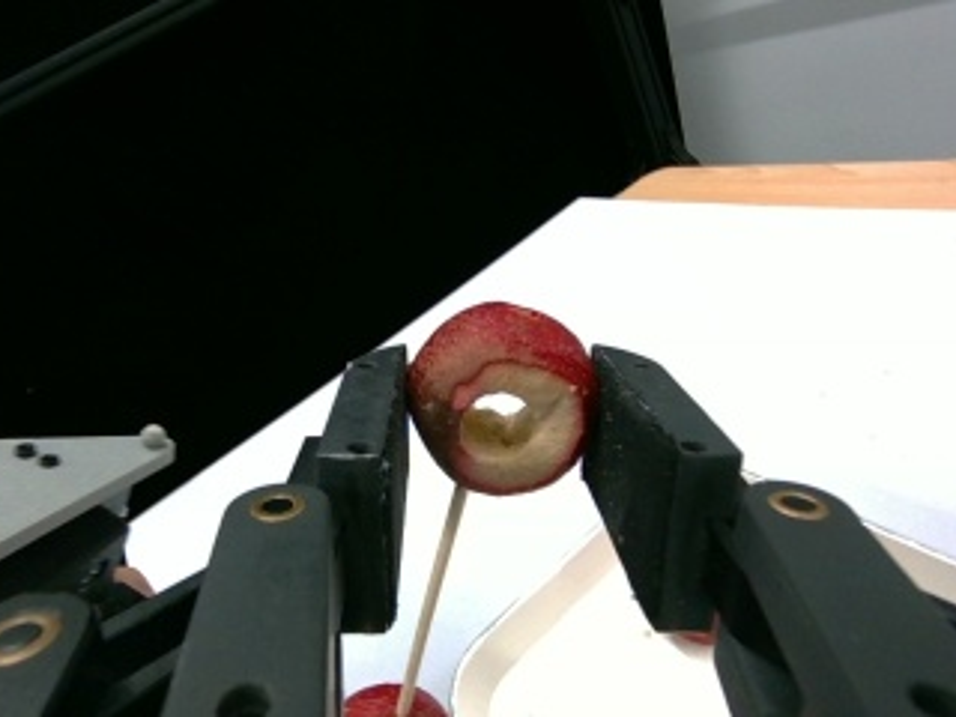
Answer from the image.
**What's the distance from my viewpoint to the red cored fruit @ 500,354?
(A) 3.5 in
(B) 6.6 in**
A

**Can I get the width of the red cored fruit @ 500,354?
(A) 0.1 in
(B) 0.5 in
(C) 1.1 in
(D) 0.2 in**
C

